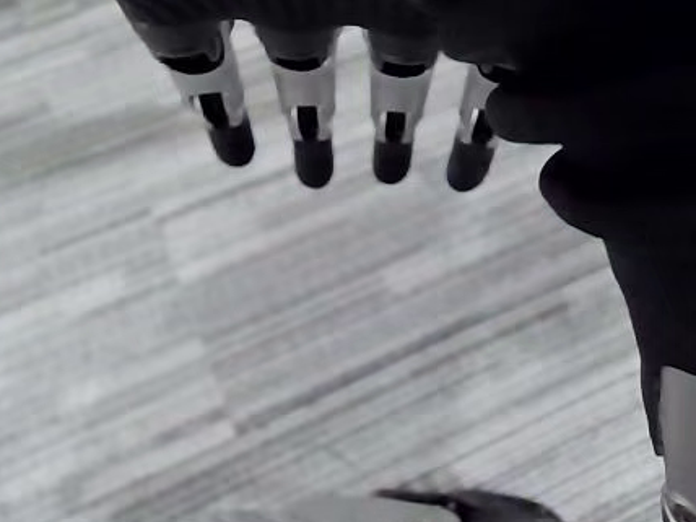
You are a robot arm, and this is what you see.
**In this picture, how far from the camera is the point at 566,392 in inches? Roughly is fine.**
20

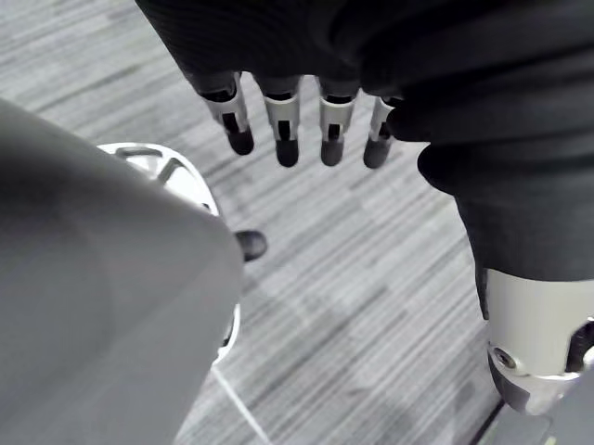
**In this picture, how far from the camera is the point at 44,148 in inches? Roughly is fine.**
5

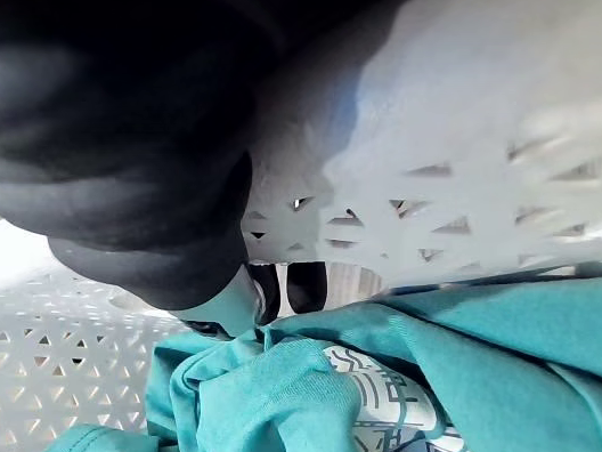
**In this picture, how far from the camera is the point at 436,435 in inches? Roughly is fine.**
4

